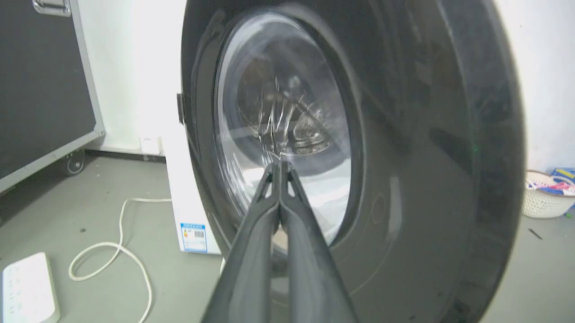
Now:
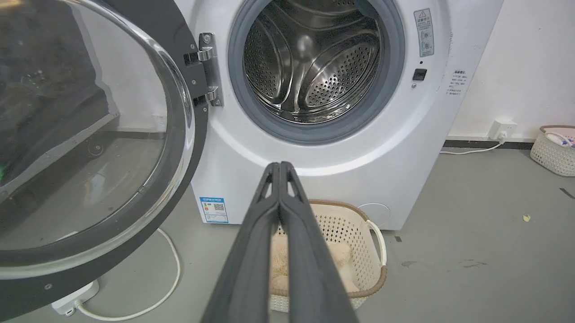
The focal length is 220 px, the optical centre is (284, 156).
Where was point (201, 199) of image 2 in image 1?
[181, 225]
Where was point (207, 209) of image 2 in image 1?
[187, 236]
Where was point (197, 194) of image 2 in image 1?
[178, 219]
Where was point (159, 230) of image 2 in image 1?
[132, 257]
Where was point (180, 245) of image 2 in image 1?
[154, 273]
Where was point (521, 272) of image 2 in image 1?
[496, 310]
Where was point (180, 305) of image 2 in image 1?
out of view
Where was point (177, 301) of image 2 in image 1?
out of view
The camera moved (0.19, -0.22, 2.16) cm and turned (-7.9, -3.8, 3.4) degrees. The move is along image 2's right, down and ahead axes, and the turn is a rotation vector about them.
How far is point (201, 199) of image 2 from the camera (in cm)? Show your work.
Same point in image 1: (181, 225)
Lens distortion: small
With the camera's turn undone = (181, 225) rotated by (7.9, 3.8, -3.4) degrees = (204, 197)
Parallax in x = 204 − 201 = 3 px, too small to triangulate
Estimated depth ≈ 61.7 cm
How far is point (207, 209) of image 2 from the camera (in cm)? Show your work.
Same point in image 1: (187, 236)
Lens distortion: small
With the camera's turn undone = (187, 236) rotated by (7.9, 3.8, -3.4) degrees = (211, 206)
Parallax in x = 211 − 207 = 4 px, too small to triangulate
Estimated depth ≈ 64.0 cm
